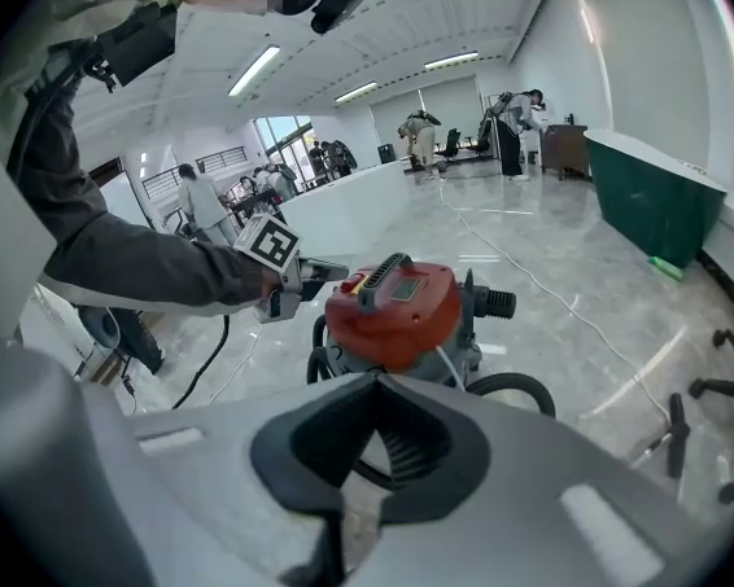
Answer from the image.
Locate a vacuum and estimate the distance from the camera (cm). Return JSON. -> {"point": [397, 303], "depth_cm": 30.3}
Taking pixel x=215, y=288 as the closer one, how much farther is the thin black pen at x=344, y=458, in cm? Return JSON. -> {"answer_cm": null}
